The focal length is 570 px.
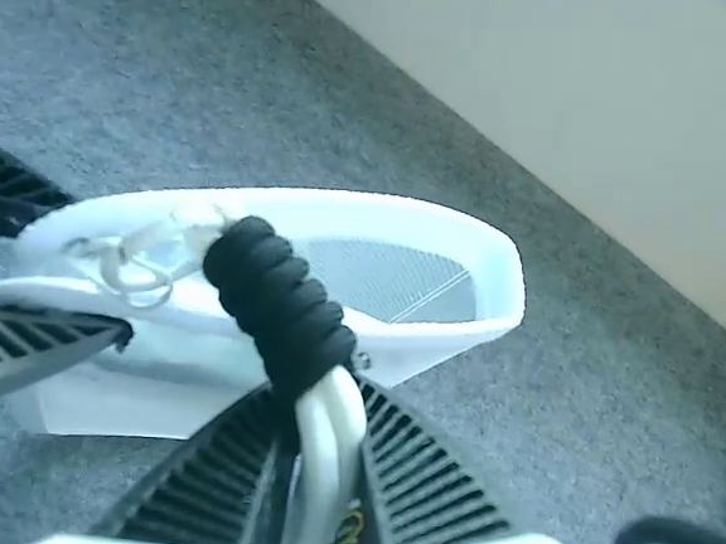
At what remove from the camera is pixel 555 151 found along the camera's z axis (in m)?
0.545

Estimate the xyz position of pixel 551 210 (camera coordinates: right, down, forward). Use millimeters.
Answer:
(174, -56, 524)

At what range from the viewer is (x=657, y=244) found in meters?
0.552

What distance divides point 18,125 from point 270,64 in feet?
0.641

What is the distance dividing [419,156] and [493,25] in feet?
0.451

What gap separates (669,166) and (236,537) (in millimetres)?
543

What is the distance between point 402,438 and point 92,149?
13.01 inches

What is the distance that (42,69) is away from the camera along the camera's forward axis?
0.374m

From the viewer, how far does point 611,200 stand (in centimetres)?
54.8

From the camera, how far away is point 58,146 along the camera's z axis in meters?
0.351

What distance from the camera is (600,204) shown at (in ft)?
1.818

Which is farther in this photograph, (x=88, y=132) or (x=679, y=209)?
(x=679, y=209)

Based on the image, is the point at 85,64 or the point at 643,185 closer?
the point at 85,64

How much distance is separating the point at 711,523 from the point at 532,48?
413mm

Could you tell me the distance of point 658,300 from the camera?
0.528m

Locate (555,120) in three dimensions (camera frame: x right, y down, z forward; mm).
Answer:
(179, -142, 529)

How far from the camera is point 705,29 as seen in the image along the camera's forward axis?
0.439 metres

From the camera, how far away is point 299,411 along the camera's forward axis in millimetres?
105

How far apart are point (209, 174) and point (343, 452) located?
318 mm

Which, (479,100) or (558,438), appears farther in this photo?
(479,100)

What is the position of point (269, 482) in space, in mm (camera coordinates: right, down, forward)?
(-15, 34, 92)
